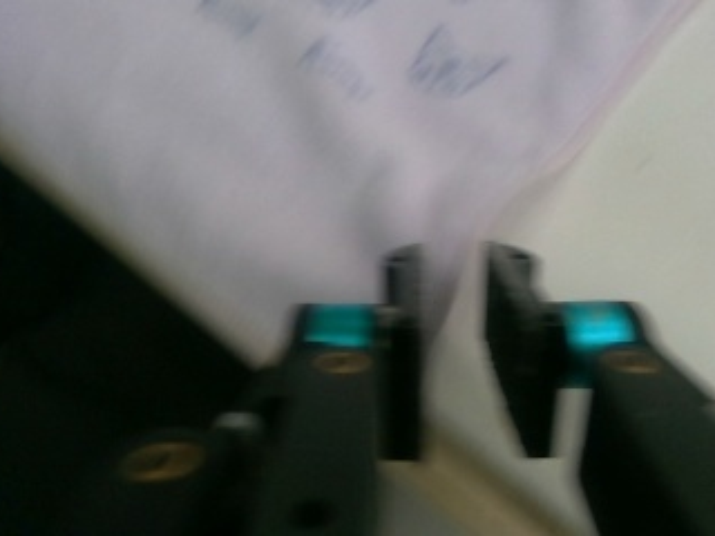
Which is the closer of the two, the point at (101,128) or the point at (367,219)? Answer: point at (367,219)
distance from camera to the point at (79,137), in centimeters? Answer: 16.5
The point at (537,470) is how far from the camera, in centimeters? Answer: 9.5
